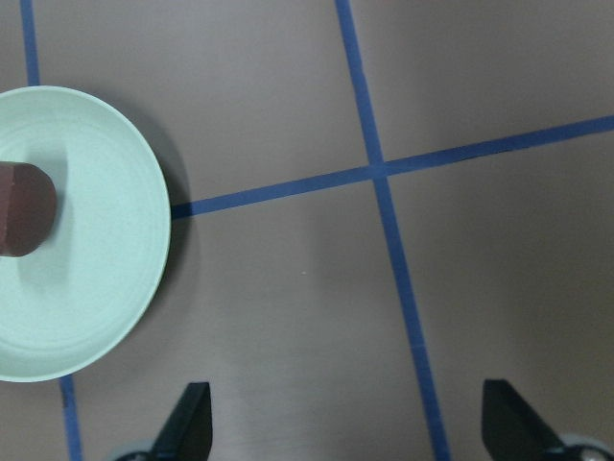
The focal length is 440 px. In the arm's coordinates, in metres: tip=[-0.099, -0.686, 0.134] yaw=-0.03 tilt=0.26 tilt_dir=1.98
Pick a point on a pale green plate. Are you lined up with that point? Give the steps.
Pale green plate: at (73, 297)
Going straight down, the gripper lands at: (351, 344)
Offset right in the image ≈ -0.192 m
Offset up in the image ≈ 0.032 m
Image right, in the arm's axes = (cos(yaw), sin(yaw)) = (cos(-0.03), sin(-0.03)) = (1.000, -0.030)
Image up, in the arm's axes = (-sin(yaw), cos(yaw)) = (0.030, 1.000)
Move = offset right · image right + offset up · image up = -0.192 · (1.000, -0.030) + 0.032 · (0.030, 1.000) = (-0.191, 0.038) m
Target = tip + move = (-0.099, -0.686) + (-0.191, 0.038) = (-0.290, -0.648) m
Distance to move = √((-0.191)² + 0.038²) = 0.195 m
Lined up (within 0.02 m)? 0.195 ≥ 0.02, so no
